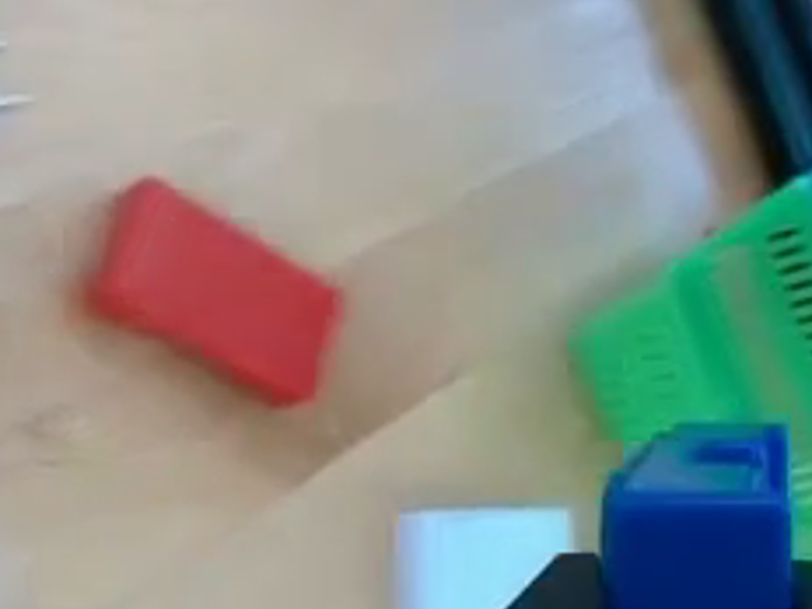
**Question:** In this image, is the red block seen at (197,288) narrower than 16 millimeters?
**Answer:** no

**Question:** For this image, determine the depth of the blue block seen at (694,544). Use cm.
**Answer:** It's roughly 9.3 centimeters from the lens.

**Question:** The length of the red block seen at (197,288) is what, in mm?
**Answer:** I make the red block seen at (197,288) about 60 millimeters.

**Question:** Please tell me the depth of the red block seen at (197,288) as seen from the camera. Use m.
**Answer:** Its depth is about 0.278 meters.

